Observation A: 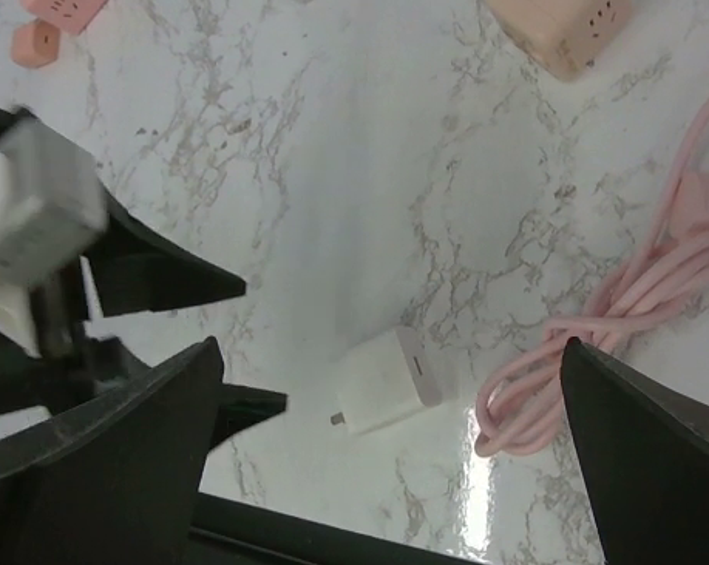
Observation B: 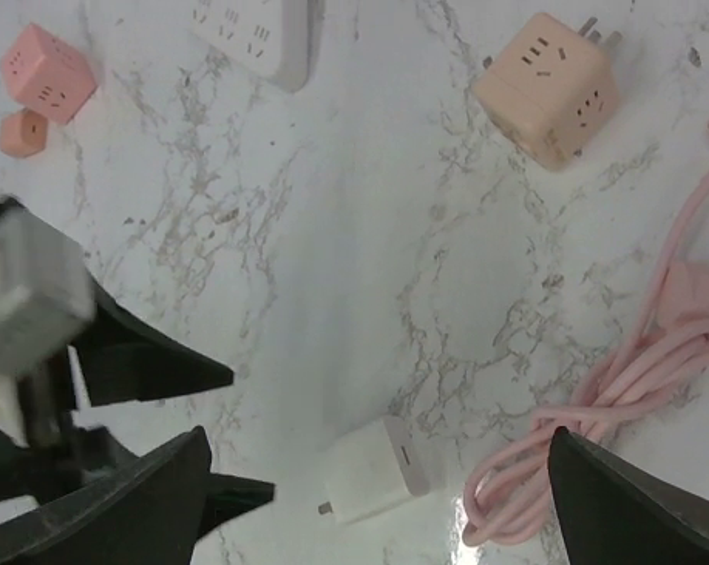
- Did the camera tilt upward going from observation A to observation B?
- Yes
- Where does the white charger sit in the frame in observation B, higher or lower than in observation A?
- Lower
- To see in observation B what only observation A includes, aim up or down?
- Down
